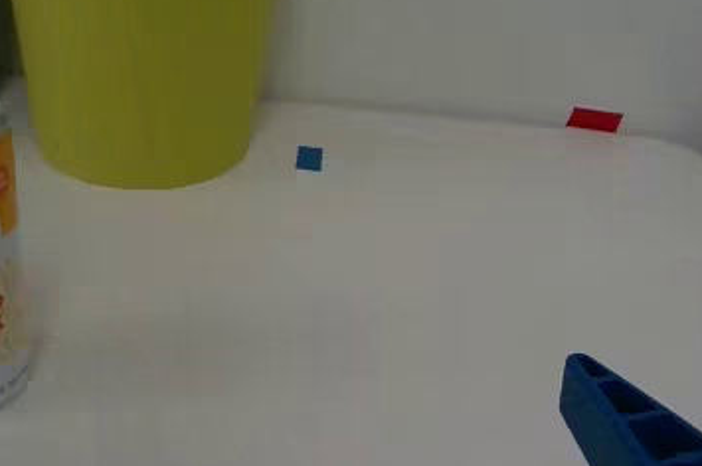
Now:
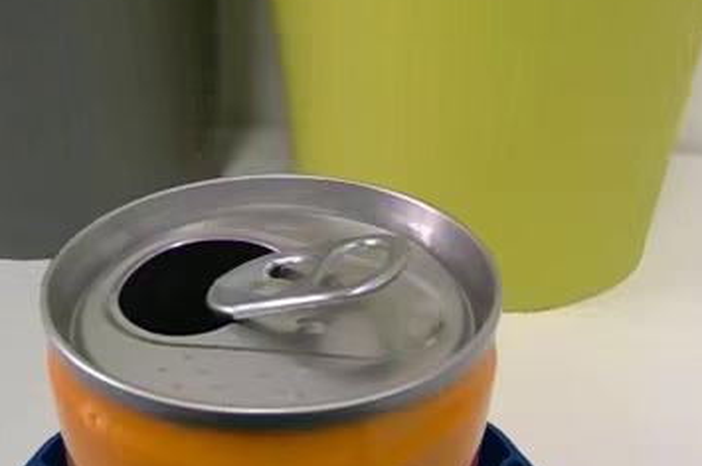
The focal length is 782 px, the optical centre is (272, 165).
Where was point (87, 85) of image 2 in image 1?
out of view
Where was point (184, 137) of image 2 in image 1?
out of view
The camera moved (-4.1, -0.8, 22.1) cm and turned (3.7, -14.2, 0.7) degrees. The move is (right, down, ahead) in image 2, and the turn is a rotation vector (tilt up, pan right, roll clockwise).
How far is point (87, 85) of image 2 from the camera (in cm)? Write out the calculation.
Match in image 1: out of view, so can't triangulate
Estimated depth ≈ 32.8 cm
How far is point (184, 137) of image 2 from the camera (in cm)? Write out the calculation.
Match in image 1: out of view, so can't triangulate
Estimated depth ≈ 38.0 cm
